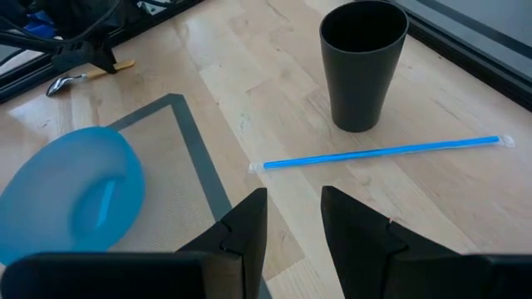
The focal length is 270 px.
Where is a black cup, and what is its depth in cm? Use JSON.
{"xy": [364, 27], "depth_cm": 27.5}
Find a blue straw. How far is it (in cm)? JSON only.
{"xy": [490, 140], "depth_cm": 28.6}
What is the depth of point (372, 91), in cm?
26.7
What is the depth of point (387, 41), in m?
0.27
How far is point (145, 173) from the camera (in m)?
0.37
